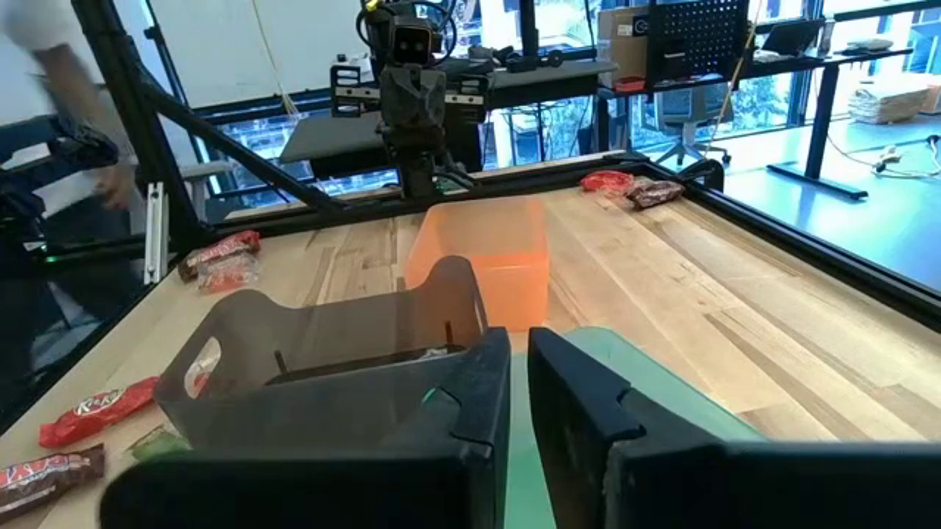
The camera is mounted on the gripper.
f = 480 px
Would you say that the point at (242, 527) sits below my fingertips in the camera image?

Yes.

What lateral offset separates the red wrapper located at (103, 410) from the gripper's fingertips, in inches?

11.7 in left.

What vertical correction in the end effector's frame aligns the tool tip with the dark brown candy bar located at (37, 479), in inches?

7.0 in down.

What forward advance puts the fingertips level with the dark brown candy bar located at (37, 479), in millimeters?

About 139 mm.

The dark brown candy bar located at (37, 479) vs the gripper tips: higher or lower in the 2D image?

Lower.

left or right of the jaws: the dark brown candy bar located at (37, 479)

Left.

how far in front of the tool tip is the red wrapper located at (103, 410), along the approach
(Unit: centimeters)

About 20.3 cm.

